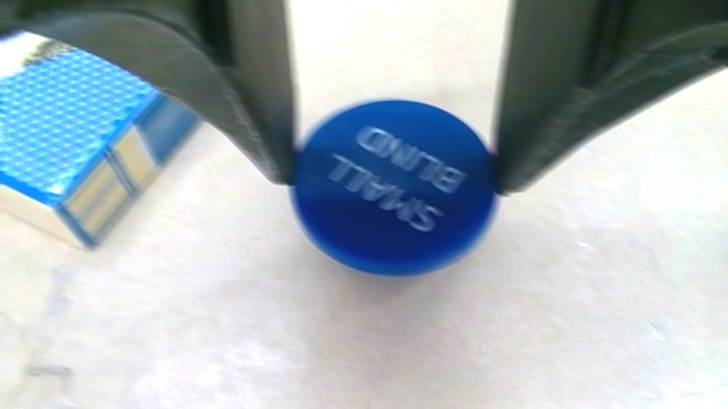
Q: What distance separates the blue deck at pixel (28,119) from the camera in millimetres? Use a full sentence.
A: The z-distance from the camera to the blue deck at pixel (28,119) is 168 mm.
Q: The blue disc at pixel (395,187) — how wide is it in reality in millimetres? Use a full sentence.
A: A gripper closing on the blue disc at pixel (395,187) needs an opening of about 47 mm.
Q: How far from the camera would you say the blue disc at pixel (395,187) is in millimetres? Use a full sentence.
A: The blue disc at pixel (395,187) lies at roughly 144 mm from the camera.
